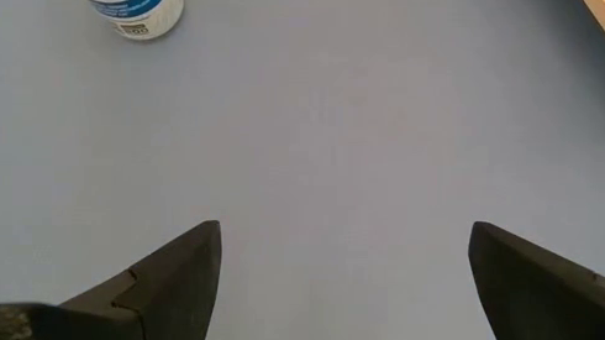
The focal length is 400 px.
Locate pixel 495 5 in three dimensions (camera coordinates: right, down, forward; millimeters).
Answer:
(139, -118, 282)

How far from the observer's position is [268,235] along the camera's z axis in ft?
0.833

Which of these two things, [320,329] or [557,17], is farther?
[557,17]

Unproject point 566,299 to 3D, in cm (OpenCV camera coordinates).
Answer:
(4.7, 2.3, 6.9)

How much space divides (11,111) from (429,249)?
0.963 feet

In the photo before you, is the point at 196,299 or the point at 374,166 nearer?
the point at 196,299

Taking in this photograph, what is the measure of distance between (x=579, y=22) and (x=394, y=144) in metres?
0.162

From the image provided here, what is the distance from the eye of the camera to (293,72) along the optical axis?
277 mm

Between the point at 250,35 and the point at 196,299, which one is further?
the point at 250,35

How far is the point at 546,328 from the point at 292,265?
0.186 metres

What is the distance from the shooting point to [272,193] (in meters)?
0.260

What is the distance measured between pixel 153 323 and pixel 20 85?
28.6 centimetres

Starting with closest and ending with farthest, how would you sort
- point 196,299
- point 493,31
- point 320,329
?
point 196,299, point 320,329, point 493,31

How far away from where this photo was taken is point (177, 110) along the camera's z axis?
0.273 metres

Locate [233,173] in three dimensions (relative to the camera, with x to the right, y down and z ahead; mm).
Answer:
(-45, 2, 263)

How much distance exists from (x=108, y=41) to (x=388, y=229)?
0.766 ft

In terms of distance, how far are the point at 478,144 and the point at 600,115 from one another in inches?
3.42

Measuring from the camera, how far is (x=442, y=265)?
0.801 feet

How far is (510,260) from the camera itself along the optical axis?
8.5cm

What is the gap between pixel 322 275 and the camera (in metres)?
0.247

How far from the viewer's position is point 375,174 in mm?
260

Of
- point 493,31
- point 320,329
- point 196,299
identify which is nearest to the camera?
point 196,299

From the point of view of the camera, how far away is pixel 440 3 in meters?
0.284
